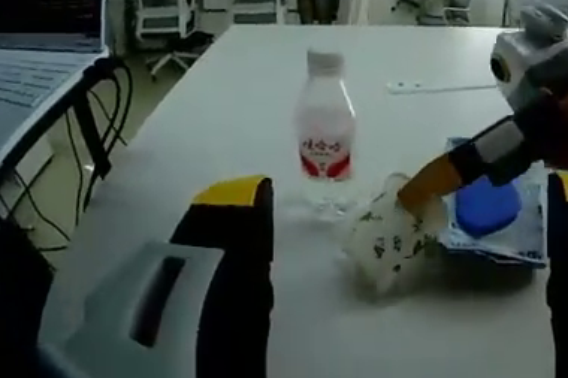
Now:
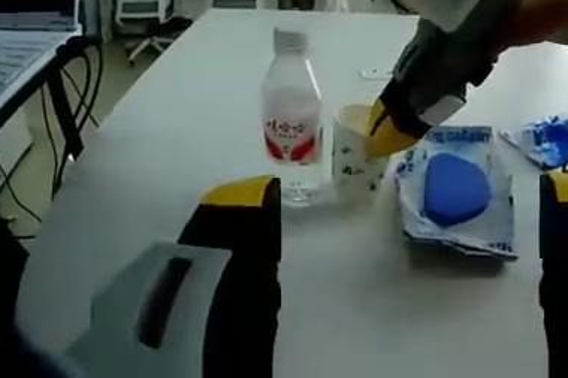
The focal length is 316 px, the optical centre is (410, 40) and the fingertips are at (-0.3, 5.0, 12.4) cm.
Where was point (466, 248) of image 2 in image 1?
[497, 257]
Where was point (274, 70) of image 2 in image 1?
[309, 92]
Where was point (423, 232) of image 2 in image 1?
[456, 243]
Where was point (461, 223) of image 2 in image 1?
[492, 233]
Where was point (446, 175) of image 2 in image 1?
[476, 186]
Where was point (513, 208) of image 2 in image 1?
[542, 216]
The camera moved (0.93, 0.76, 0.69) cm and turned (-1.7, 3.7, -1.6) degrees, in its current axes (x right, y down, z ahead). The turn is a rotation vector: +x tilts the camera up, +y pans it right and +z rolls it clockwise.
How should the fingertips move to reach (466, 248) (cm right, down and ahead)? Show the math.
Same point in image 1: (497, 257)
Lens distortion: too large to triangulate
Depth by eye ~ 22.5 cm
Right of the camera ~ 4.8 cm
Down from the camera ~ 17.9 cm
From the fingertips = (right, down, depth) - fingertips = (4.8, 17.9, 22.5) - (-0.3, 5.0, 12.4) = (5.1, 12.9, 10.1) cm
Between the fingers? no
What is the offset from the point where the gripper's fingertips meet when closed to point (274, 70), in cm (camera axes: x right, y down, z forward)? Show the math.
Same point in image 1: (309, 92)
Lens distortion: too large to triangulate
Depth by eye ~ 23.1 cm
Right of the camera ~ -10.7 cm
Down from the camera ~ 2.4 cm
From the fingertips = (right, down, depth) - fingertips = (-10.7, 2.4, 23.1) - (-0.3, 5.0, 12.4) = (-10.4, -2.6, 10.7) cm
Between the fingers? no
